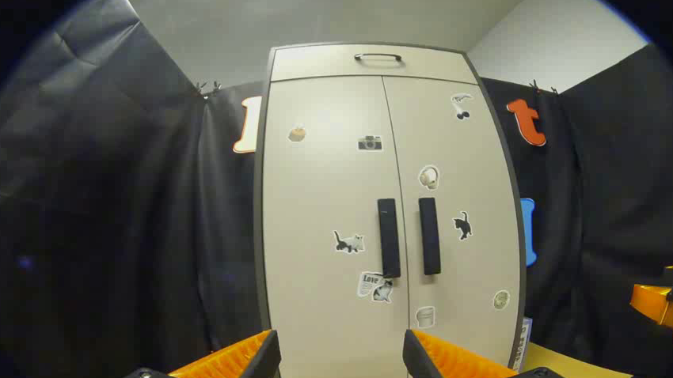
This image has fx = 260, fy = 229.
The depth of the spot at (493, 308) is 36 cm.
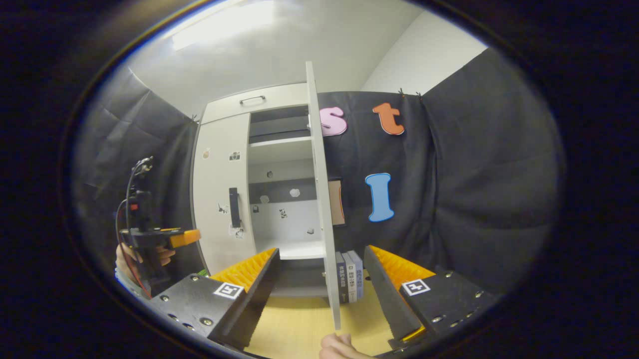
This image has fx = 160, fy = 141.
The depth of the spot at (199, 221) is 41 cm.
